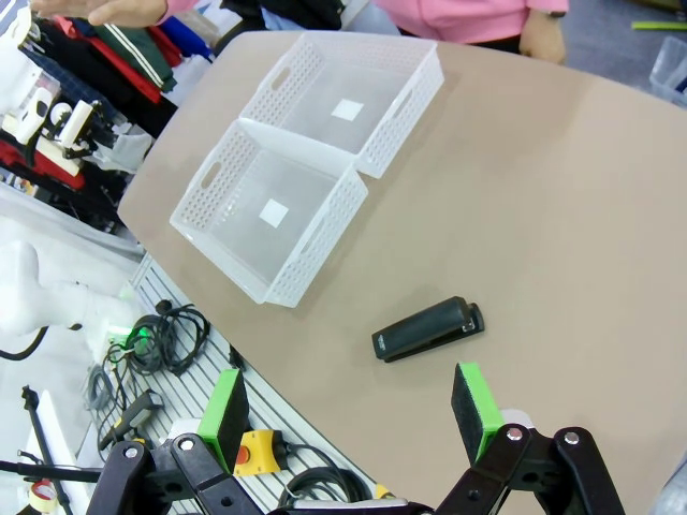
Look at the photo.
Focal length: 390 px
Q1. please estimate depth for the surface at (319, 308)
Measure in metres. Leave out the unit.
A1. 0.510

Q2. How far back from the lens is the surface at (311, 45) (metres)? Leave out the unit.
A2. 0.638

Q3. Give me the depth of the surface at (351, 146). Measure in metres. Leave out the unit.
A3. 0.576

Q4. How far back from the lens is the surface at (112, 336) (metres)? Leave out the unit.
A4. 0.831

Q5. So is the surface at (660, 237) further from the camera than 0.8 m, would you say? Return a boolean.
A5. False

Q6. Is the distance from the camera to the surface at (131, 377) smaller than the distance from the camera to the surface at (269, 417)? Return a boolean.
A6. False

